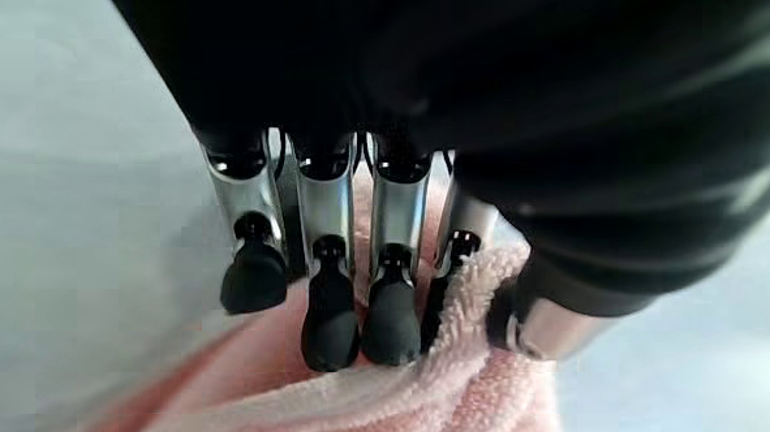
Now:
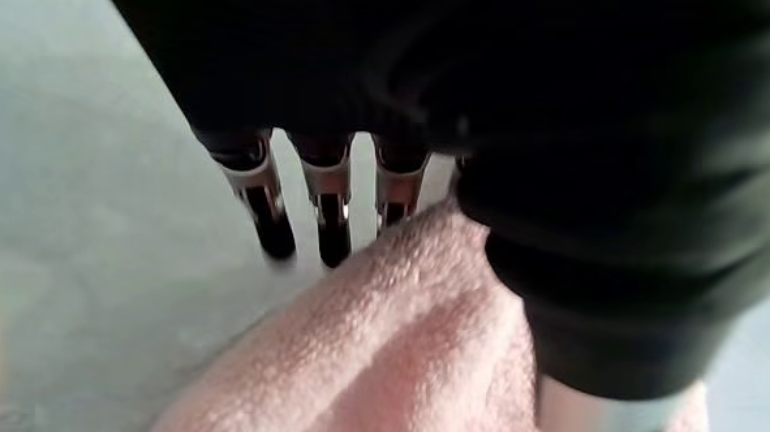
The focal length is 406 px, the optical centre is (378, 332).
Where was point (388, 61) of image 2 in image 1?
on the gripper
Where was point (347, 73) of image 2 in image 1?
on the gripper
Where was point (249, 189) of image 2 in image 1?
on the gripper
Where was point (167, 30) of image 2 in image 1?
on the gripper
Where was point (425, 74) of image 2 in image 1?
on the gripper
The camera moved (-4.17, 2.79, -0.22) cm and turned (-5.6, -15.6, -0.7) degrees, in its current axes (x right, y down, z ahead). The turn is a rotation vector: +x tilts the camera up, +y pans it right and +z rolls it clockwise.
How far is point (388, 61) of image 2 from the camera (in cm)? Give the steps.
Match in image 1: it moves with the camera, so can't triangulate
Depth by eye ≈ 6.1 cm
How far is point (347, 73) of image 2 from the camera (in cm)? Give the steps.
Match in image 1: it moves with the camera, so can't triangulate
Depth by eye ≈ 6.9 cm
